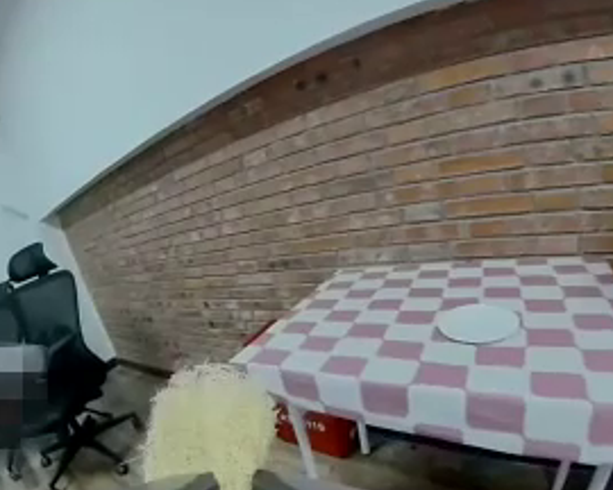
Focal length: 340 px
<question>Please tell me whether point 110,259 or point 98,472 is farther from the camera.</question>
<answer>point 110,259</answer>
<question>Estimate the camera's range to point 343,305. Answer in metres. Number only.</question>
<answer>0.92</answer>
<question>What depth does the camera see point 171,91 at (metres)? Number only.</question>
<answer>1.20</answer>
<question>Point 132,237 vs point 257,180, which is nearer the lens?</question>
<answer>point 257,180</answer>
